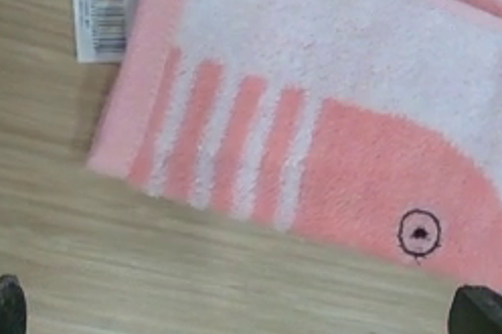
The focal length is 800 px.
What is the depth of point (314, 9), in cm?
32.1
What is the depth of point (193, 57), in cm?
30.8
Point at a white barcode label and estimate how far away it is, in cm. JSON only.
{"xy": [102, 3], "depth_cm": 30.6}
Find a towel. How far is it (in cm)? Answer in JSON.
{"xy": [326, 88], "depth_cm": 32.9}
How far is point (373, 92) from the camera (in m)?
0.335
